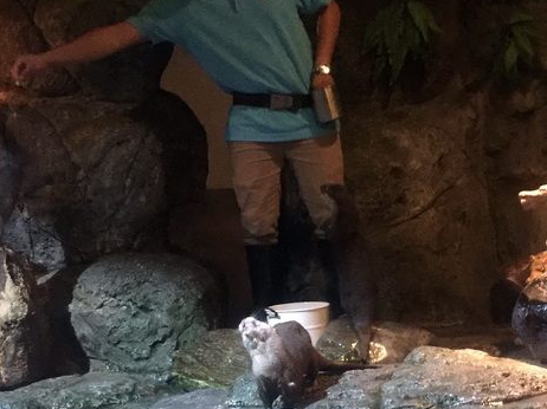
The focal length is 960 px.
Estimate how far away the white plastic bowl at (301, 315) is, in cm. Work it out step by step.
Opposite edges: (269, 319), (330, 319)
True size ≈ 37.9 cm
Size in pixels = 330 - 269 = 61 px
Depth = focal length * true size / size in pixels = 960 * 37.9 / 61 = 596.5 cm
